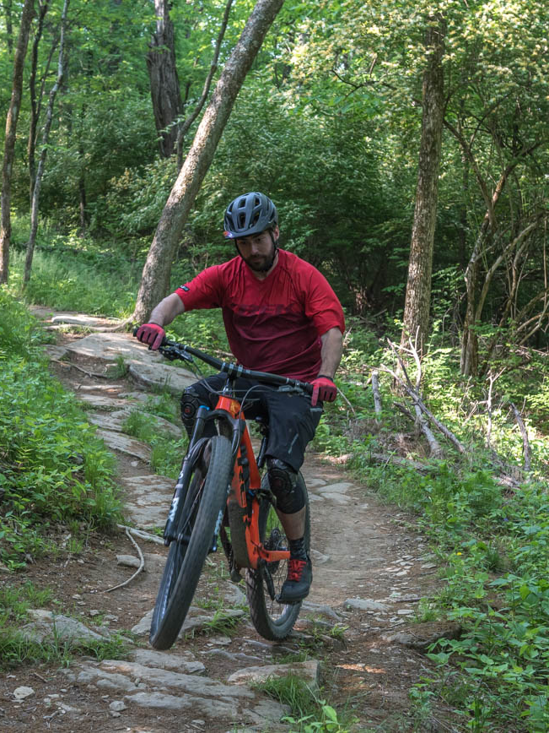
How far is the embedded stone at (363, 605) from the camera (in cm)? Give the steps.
Opposite edges: (343, 602), (389, 608)
True span ≈ 29.2 cm
Span in pixels = sqrt((389 - 343)^2 + (608 - 602)^2) = 46 px
Focal length ≈ 780 px
Depth = focal length * true span / span in pixels = 780 * 29.2 / 46 = 495.1 cm
